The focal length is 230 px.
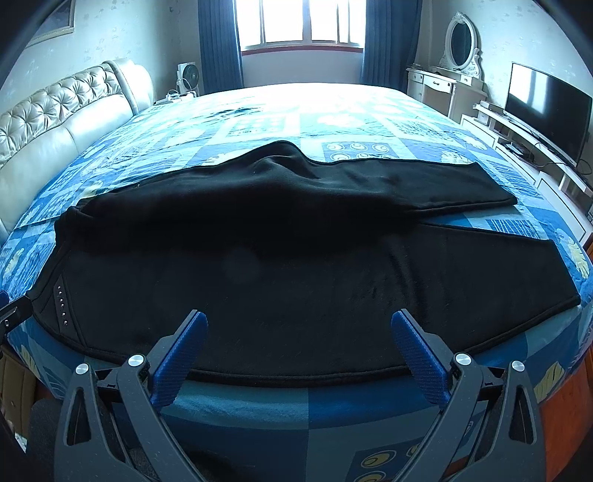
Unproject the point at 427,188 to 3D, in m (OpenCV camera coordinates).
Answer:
(0.180, -0.082, 0.272)

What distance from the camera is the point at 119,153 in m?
0.53

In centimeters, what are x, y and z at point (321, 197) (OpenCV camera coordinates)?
(2.2, -4.9, 22.1)

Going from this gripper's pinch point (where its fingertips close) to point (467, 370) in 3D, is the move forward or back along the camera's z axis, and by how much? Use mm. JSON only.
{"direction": "back", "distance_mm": 78}

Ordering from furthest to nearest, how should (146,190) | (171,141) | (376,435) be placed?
(171,141) → (146,190) → (376,435)

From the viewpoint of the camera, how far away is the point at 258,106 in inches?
24.31

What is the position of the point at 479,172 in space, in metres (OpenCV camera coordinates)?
(0.357, -0.149, 0.323)

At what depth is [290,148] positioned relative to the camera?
29.1 centimetres

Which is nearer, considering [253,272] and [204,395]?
[204,395]

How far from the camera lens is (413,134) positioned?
477mm

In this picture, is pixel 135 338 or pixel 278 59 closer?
pixel 135 338

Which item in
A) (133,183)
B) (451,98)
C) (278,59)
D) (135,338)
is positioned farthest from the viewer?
(278,59)

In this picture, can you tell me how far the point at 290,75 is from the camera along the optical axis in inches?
87.53

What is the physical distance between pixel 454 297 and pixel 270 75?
3011 mm

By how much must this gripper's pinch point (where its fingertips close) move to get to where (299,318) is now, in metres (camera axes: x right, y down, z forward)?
(-0.001, 0.016, 0.034)

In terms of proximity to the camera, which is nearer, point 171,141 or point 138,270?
point 138,270

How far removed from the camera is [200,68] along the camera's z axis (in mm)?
1864

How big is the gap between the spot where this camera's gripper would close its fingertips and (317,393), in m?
0.06

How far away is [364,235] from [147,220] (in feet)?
0.81

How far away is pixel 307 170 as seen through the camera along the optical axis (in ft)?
0.93

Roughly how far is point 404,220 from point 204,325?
0.22 metres

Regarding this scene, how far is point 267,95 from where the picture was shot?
2.466 feet

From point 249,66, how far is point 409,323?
10.061ft

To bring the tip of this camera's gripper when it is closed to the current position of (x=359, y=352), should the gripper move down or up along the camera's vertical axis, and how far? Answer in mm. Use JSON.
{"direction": "down", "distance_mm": 37}

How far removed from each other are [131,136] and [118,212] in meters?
0.75

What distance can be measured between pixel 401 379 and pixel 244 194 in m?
0.22

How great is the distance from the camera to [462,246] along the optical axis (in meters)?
0.20
